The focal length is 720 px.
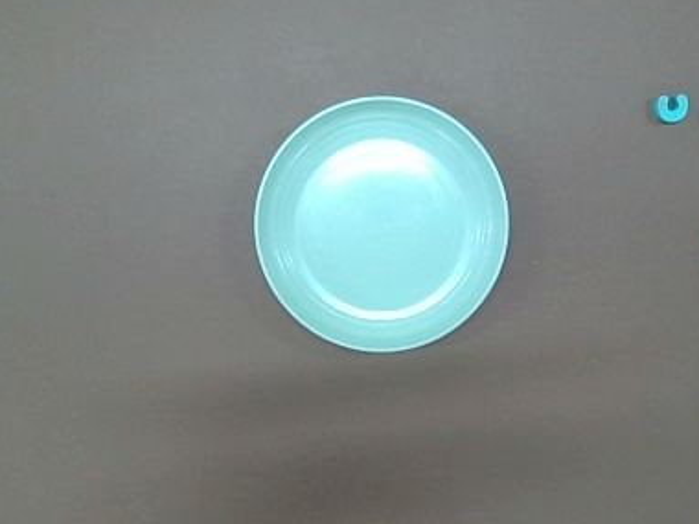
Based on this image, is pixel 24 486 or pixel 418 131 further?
pixel 24 486

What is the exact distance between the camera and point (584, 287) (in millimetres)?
582

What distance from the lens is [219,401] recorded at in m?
0.594

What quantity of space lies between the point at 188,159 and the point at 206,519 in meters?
0.303

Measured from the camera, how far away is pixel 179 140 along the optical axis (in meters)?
0.579

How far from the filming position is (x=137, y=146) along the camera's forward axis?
22.82 inches

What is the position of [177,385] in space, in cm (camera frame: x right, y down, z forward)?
(-14.3, 10.3, 59.3)

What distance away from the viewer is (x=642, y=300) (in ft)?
1.909

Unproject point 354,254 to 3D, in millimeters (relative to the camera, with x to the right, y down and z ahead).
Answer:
(4, -5, 576)

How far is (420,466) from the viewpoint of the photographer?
59.4cm

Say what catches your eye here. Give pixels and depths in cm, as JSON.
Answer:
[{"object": "green plate", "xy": [383, 223], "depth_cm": 57.4}]

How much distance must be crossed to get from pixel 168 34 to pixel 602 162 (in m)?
0.359

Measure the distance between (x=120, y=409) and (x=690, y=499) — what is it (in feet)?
1.621

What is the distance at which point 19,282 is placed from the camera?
1.934 feet

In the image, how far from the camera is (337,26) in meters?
0.570

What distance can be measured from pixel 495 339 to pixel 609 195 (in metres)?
0.149
